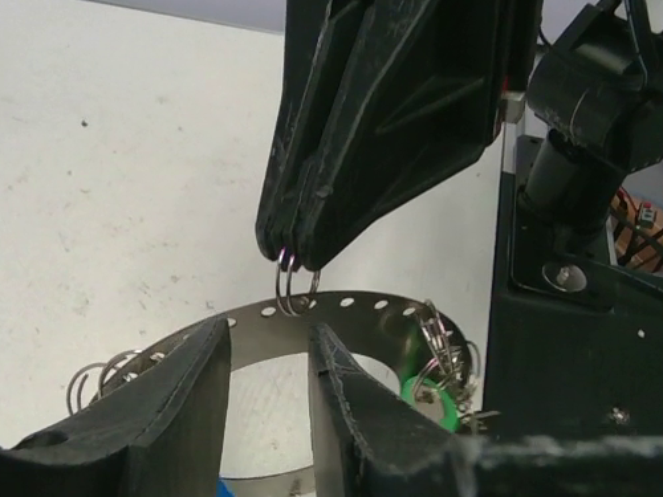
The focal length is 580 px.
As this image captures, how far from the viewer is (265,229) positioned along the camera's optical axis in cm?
14.2

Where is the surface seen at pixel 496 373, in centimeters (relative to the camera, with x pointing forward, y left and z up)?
(35.0, -9.8, -7.5)

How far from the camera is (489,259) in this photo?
0.425 metres

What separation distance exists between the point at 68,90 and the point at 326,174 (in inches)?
19.24

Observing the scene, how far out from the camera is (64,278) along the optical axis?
36.9 centimetres

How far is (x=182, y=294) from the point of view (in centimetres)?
37.0

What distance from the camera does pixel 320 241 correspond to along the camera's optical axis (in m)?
0.139

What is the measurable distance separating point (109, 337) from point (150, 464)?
29.7cm

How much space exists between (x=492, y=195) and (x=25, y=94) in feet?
1.424

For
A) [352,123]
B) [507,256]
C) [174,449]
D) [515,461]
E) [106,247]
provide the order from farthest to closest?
[507,256] > [106,247] > [352,123] > [174,449] > [515,461]

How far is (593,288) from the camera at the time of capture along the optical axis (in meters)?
0.406

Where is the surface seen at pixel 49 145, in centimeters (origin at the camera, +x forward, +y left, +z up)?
(47.1, 23.9, 8.8)

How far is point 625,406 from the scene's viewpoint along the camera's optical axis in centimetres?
34.2

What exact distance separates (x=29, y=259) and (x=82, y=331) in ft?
0.259

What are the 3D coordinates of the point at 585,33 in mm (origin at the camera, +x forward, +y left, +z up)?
(366, -154, 131)

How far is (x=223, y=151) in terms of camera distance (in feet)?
1.601

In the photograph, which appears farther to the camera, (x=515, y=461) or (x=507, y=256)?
(x=507, y=256)

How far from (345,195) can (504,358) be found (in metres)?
0.255

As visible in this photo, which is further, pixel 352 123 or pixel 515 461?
pixel 352 123

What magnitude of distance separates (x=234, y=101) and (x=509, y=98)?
0.405 meters

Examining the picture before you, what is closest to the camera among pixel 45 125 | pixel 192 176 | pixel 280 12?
pixel 192 176

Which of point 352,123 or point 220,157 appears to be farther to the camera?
point 220,157

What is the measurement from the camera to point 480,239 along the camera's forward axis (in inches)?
17.32
